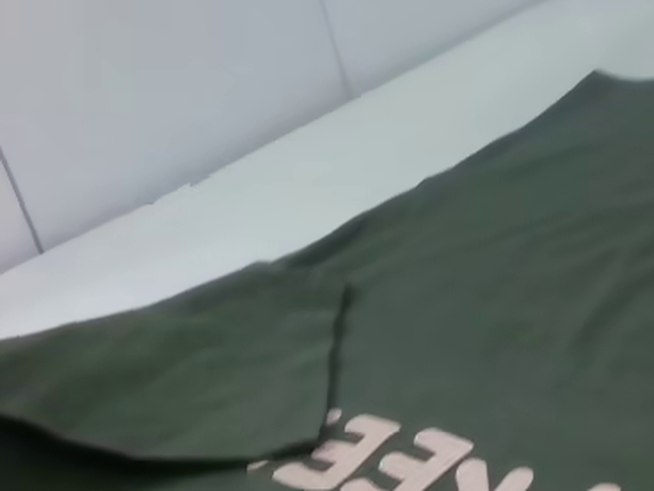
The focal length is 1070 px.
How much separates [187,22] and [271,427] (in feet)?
1.979

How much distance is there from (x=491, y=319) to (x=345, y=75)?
65.0 cm

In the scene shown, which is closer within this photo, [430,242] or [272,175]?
[430,242]

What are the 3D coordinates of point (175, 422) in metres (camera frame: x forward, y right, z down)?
(0.532, -0.073, 0.085)

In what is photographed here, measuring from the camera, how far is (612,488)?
397 millimetres

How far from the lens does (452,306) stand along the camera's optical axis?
577mm

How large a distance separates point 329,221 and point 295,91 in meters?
0.355

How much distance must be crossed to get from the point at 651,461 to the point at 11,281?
2.072 ft

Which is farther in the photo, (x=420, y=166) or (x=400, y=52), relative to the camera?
(x=400, y=52)

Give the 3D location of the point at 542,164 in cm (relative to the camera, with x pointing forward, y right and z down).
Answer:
(75.2, 15.2, -5.7)

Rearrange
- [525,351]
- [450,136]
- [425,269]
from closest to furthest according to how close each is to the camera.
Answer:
[525,351]
[425,269]
[450,136]

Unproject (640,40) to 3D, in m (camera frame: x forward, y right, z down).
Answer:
(1.004, 0.298, -0.195)

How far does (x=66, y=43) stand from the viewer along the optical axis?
0.950 meters

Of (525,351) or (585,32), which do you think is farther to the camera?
(585,32)

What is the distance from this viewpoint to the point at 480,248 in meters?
0.642

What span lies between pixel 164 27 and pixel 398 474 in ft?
2.169

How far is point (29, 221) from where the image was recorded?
37.31 inches

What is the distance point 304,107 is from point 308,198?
28.2 cm

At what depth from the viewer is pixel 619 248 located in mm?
581

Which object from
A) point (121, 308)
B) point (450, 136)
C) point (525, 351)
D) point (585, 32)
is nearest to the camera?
point (525, 351)

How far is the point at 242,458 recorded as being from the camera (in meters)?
0.494

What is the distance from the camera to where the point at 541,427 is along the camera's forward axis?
44.8cm

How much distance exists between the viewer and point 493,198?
718 mm
